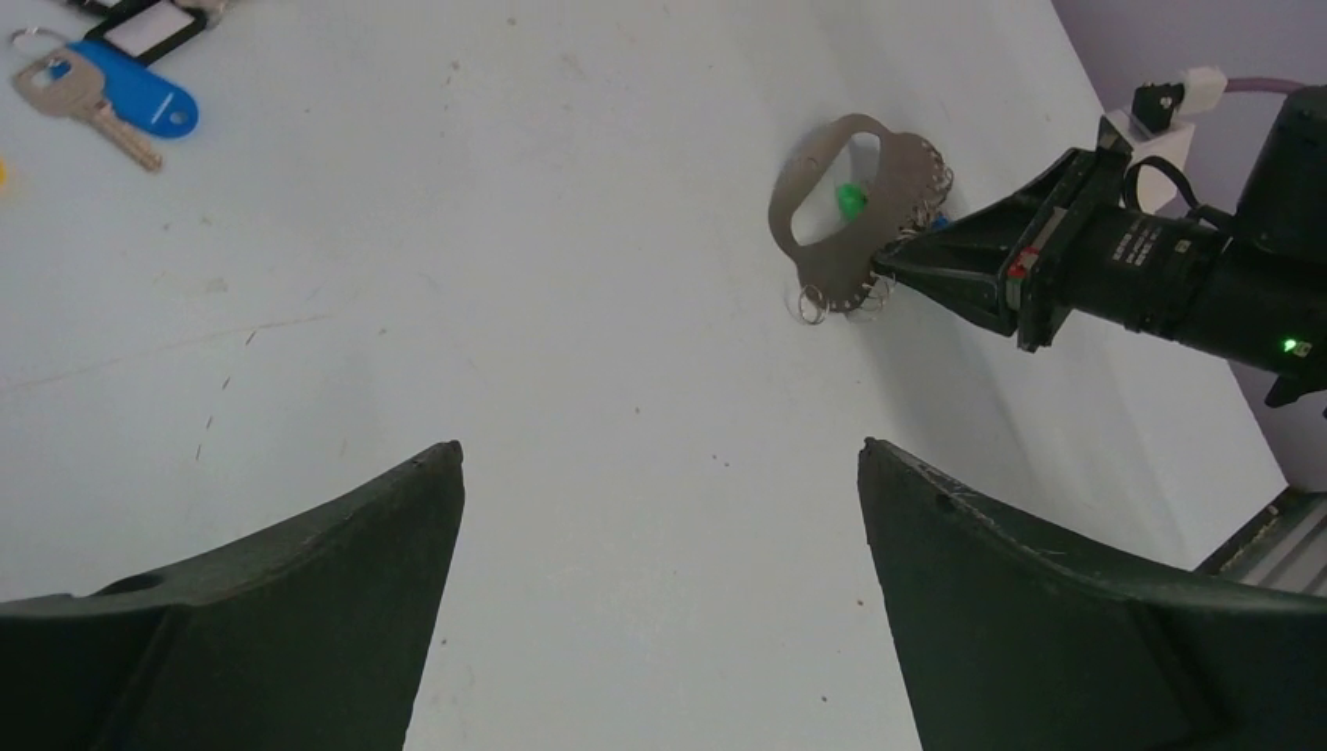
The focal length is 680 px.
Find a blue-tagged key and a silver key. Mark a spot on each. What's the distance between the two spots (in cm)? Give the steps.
Blue-tagged key: at (154, 105), depth ≈ 25.9 cm
Silver key: at (66, 97), depth ≈ 25.0 cm
Gap in the image plane ≈ 2.5 cm
Depth gap = 25.9 − 25.0 = 0.9 cm
Total distance = √(gap in the image plane² + depth gap²) = √(2.5² + 0.9²) = 2.7 cm
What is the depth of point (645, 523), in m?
0.31
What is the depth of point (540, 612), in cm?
27.6
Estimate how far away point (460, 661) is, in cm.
25.8
